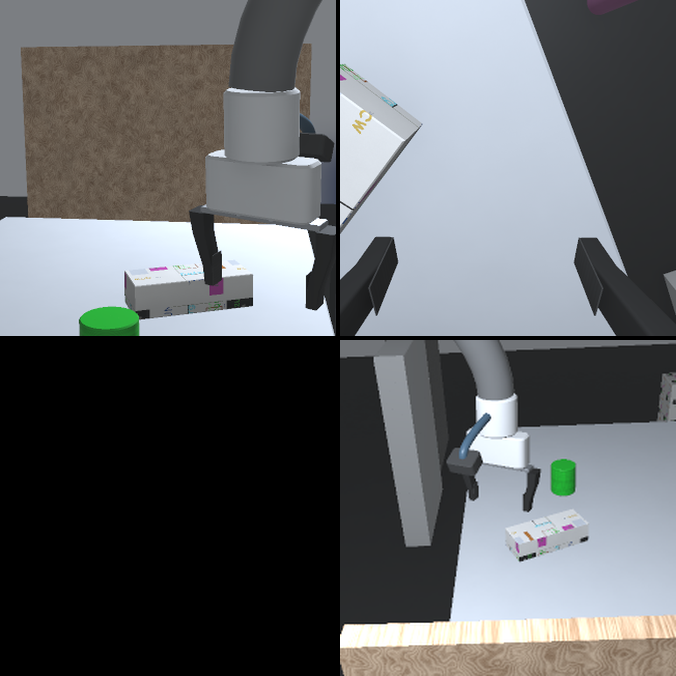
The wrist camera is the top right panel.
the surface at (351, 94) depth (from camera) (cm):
12.5
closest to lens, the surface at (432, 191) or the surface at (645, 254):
surface at (432, 191)
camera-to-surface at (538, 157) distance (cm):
17.6
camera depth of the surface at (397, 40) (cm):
14.5
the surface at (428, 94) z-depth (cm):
15.7
